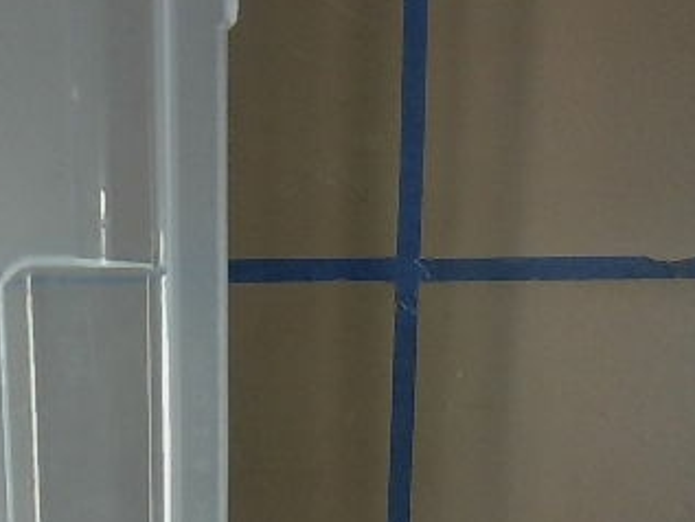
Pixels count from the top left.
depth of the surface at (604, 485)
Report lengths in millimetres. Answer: 468 millimeters from the camera.
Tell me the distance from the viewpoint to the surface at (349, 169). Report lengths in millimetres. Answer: 432 millimeters from the camera.
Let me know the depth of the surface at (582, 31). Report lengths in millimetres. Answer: The surface at (582, 31) sits about 440 millimeters away.
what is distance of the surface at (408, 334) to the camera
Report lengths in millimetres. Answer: Approximately 445 millimeters.
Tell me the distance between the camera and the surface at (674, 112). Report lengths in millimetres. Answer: 451 millimeters.
